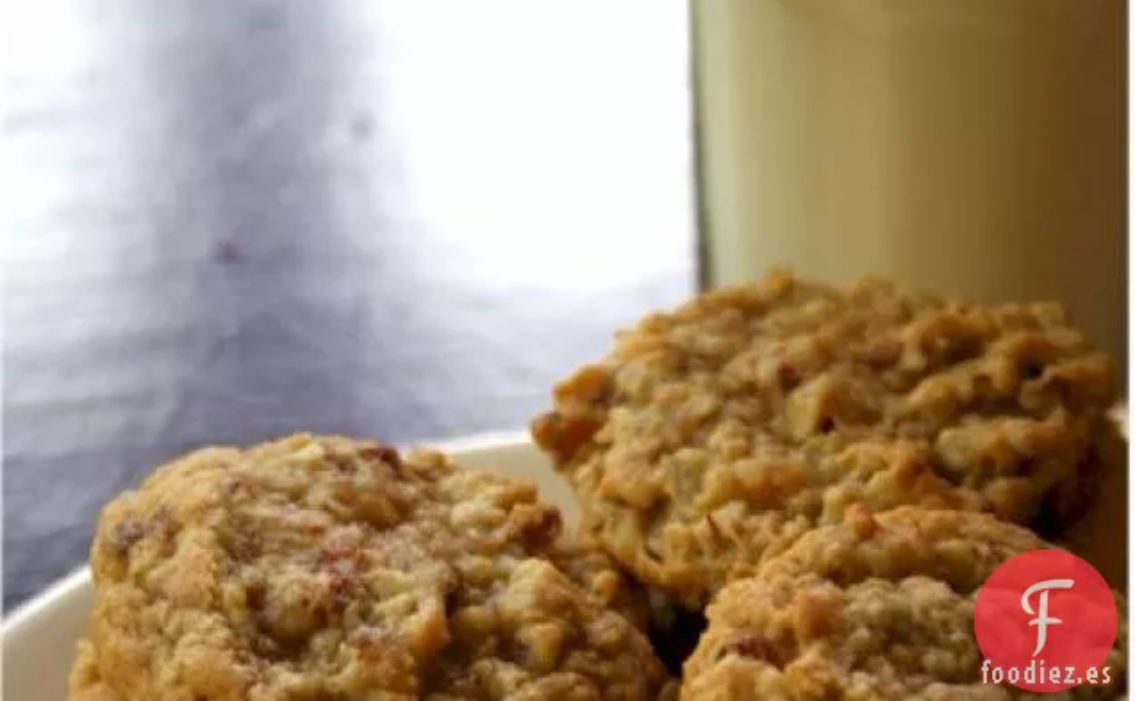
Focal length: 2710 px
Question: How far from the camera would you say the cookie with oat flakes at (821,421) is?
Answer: ~0.338 m.

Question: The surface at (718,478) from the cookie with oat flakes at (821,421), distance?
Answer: ~0.017 m.

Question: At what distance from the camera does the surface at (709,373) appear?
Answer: ~0.353 m.

